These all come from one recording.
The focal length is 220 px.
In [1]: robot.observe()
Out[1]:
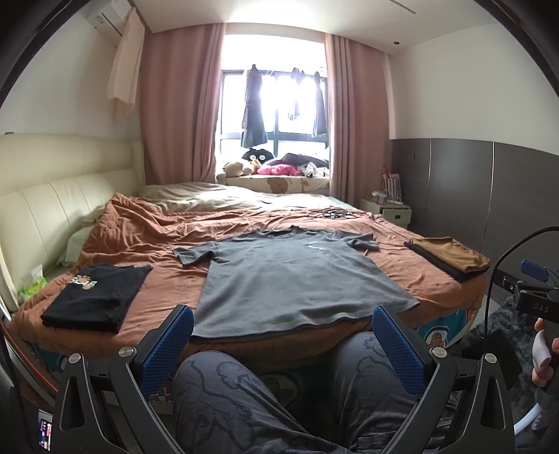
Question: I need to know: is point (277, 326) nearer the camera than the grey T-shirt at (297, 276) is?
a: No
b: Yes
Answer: b

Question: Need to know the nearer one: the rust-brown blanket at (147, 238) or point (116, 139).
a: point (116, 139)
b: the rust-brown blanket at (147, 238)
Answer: b

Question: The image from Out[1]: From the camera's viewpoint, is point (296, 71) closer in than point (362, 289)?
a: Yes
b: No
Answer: b

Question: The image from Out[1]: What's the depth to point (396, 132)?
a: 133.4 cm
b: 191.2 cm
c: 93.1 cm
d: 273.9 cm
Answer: b

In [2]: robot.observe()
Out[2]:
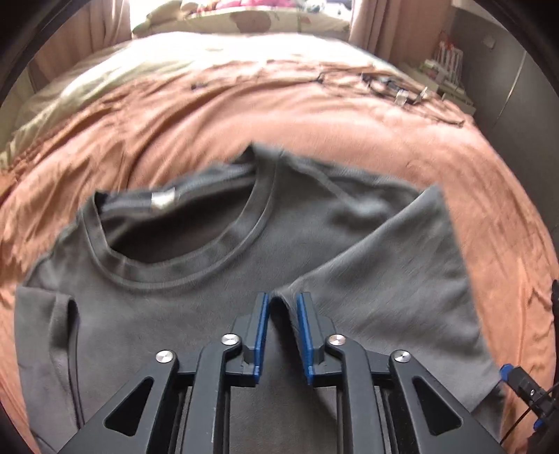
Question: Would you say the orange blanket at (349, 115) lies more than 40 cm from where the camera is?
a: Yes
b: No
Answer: b

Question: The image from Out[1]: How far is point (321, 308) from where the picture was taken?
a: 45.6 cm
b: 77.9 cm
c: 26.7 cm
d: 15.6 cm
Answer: a

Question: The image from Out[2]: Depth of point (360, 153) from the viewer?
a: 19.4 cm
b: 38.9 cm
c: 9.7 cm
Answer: a

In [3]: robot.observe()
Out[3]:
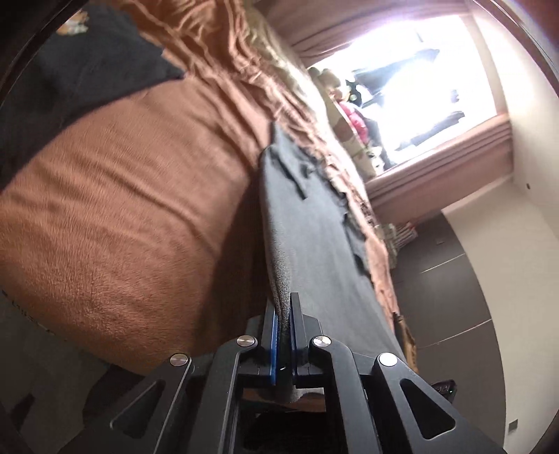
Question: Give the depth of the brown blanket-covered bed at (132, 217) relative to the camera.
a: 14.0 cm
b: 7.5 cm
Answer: a

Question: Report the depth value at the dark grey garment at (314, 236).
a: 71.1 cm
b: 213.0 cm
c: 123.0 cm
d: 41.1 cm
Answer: d

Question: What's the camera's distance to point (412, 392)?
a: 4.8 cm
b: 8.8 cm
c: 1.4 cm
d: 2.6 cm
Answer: a

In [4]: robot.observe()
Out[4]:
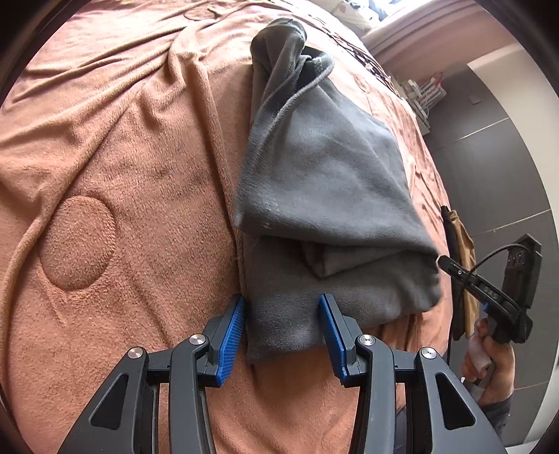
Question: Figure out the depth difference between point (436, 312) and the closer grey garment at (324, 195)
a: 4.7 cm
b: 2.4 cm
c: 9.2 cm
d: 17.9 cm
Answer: d

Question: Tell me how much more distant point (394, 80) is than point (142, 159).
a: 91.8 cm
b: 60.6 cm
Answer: a

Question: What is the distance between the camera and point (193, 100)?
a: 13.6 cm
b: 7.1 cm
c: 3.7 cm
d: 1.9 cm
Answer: a

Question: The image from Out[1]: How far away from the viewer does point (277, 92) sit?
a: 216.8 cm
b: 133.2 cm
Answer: a

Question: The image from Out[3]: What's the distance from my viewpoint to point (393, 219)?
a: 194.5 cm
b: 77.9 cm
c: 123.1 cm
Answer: a

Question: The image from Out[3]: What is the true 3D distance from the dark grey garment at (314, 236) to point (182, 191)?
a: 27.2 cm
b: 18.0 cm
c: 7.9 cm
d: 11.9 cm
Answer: a

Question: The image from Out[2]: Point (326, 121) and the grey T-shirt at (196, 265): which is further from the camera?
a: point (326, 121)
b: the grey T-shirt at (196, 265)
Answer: a

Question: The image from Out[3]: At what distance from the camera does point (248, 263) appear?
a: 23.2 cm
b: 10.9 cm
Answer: a

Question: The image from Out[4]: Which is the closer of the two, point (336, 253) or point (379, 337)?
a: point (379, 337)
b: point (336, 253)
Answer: b

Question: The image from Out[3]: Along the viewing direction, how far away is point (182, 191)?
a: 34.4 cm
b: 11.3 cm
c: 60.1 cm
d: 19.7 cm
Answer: d

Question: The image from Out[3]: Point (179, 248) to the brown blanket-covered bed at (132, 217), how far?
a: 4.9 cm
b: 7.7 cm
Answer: a

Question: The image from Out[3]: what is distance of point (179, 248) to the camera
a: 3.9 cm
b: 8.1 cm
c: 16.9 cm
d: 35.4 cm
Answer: c

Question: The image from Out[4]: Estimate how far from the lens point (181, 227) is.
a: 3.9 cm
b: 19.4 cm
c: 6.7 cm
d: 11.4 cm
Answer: d

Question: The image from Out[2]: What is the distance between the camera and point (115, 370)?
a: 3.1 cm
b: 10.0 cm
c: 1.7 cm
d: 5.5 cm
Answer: b

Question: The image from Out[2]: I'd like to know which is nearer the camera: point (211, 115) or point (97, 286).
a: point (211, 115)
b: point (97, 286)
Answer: b

